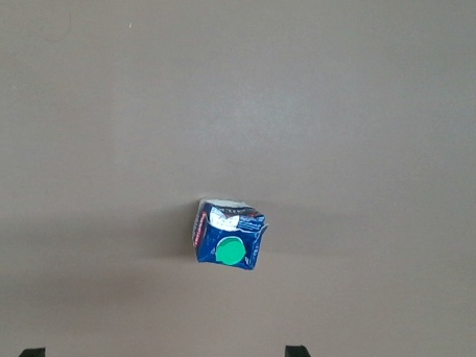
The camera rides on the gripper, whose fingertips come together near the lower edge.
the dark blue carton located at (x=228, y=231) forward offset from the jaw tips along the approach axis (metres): 0.282
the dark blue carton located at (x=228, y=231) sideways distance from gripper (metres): right by 0.052
